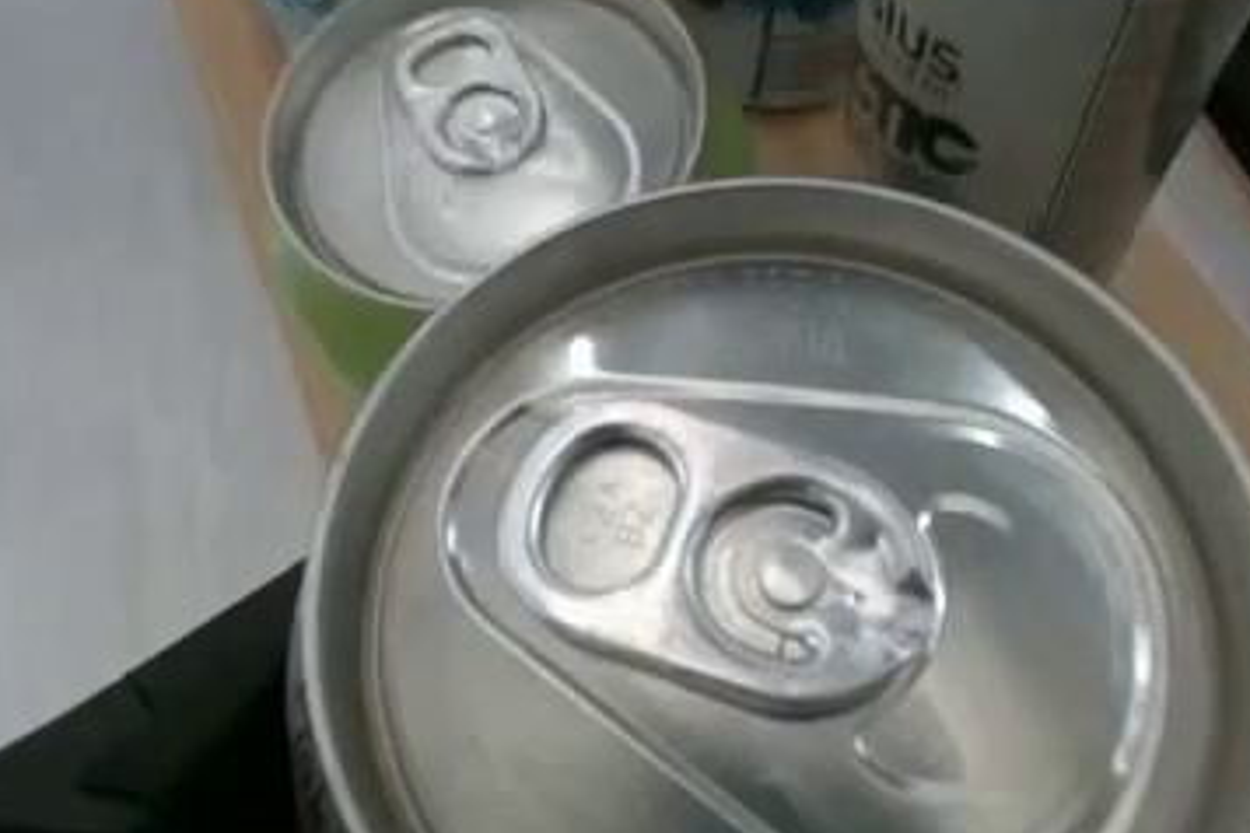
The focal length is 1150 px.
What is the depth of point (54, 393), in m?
0.331
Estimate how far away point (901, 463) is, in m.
0.070
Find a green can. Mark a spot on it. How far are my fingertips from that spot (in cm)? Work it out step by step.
Where the fingertips would meet: at (742, 609), depth ~ 10.9 cm
Green can: at (495, 92), depth ~ 14.5 cm
Forward = object depth - fingertip depth = 14.5 - 10.9 = 3.6 cm
Right of the fingertips ~ -2.8 cm
Down from the fingertips ~ -5.9 cm
Total distance = sqrt(forward**2 + right**2 + down**2) = sqrt(3.6**2 + (-2.8)**2 + (-5.9)**2) = 7.5 cm
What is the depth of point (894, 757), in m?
0.062
